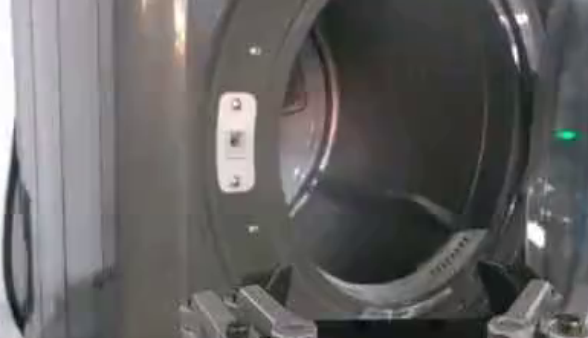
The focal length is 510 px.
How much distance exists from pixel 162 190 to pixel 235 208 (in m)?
0.069

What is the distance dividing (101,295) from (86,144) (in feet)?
0.444

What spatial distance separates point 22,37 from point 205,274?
2.403 feet

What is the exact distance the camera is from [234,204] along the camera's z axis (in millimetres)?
455

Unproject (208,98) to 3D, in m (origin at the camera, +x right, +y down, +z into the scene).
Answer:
(-0.067, -0.057, 0.423)

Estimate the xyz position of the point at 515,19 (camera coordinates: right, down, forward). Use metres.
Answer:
(0.304, -0.206, 0.653)

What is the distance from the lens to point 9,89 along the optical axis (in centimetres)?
99.7

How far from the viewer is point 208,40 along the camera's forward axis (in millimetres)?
408

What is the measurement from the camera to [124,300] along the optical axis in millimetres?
425

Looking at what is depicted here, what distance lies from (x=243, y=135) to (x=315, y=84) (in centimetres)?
91.3

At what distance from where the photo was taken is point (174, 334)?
430 mm

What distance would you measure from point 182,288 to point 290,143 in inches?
36.57

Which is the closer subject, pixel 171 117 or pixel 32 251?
pixel 171 117

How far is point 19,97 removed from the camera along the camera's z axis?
986mm

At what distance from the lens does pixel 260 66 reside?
0.449 meters

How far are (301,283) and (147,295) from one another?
0.490 feet

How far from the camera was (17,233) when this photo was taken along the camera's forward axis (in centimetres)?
103.8

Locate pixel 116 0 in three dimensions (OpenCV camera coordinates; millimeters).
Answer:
(-127, -123, 388)

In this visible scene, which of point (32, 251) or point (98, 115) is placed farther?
point (32, 251)

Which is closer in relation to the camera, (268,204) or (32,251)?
(268,204)

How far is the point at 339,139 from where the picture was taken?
4.262 ft
